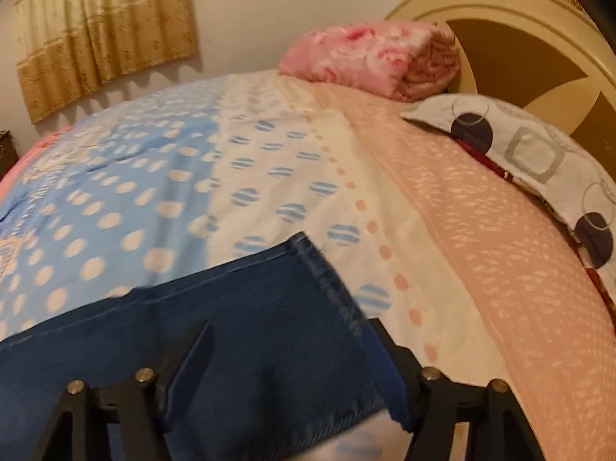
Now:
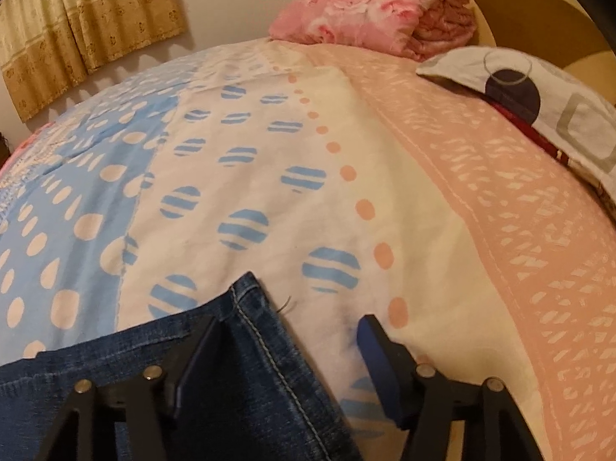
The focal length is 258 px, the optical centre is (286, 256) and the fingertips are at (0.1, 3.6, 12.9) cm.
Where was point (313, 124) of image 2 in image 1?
[327, 156]
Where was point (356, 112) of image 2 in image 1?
[355, 148]
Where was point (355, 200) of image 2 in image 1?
[354, 200]
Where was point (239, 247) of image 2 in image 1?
[290, 221]
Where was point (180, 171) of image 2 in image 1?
[240, 178]
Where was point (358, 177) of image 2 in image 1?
[356, 188]
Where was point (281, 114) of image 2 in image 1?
[303, 146]
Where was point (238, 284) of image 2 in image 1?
[293, 238]
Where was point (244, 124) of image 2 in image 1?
[279, 151]
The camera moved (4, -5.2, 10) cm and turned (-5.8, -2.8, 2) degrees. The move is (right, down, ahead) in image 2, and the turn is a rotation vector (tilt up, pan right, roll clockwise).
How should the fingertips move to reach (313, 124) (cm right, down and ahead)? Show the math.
In image 1: (327, 156)
Lens distortion: significant, but it mostly cancels in the depth
With the camera's turn undone = (327, 156) rotated by (5.8, 2.8, -2) degrees = (338, 122)
Parallax in x = 338 - 313 = 25 px
Pixels from centre = 338 - 286 = 52 px
Depth = (focal length · move right - pixels from centre · move ahead) / parallax = (258 · 4 - 52 · 10) / 25 = (1032 - 520) / 25 = 512 / 25 = 20.5 cm
Right of the camera ≈ 2.4 cm
Down from the camera ≈ -11.6 cm
Offset = (right, down, depth) - fingertips = (2.4, -11.6, 20.5) - (0.1, 3.6, 12.9) = (2.3, -15.2, 7.6) cm
Between the fingers? no
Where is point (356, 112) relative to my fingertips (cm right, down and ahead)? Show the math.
In image 1: (355, 148)
Lens distortion: too large to triangulate
Depth by eye ≈ 20.5 cm
Right of the camera ≈ 6.5 cm
Down from the camera ≈ -13.3 cm
Offset = (right, down, depth) - fingertips = (6.5, -13.3, 20.5) - (0.1, 3.6, 12.9) = (6.4, -16.9, 7.6) cm
Between the fingers? no
